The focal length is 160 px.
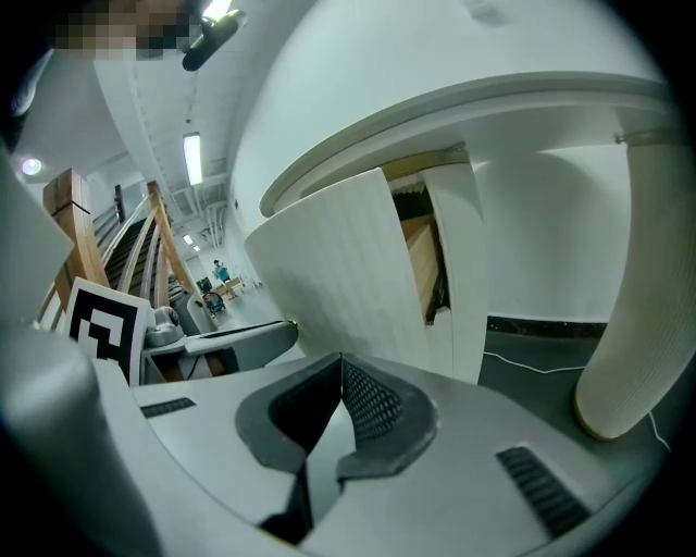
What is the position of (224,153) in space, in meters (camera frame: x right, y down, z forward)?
(-2.019, -2.044, 1.950)

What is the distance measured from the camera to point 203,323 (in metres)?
1.49

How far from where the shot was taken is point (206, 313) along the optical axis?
163.8 cm

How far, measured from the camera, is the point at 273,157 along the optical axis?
4.268ft

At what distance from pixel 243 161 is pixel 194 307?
6.391 ft

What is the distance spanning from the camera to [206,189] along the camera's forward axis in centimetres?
242.6

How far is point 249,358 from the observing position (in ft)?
0.37

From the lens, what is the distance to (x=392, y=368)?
0.280ft

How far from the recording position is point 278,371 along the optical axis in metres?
0.08

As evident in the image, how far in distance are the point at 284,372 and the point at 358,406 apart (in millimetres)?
49

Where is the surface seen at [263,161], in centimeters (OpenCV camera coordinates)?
(-89.1, -124.3, 143.1)

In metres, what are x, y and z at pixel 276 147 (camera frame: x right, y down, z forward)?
(-0.652, -1.206, 1.218)

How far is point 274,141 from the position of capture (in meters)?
1.21

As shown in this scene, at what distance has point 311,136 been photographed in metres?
0.95
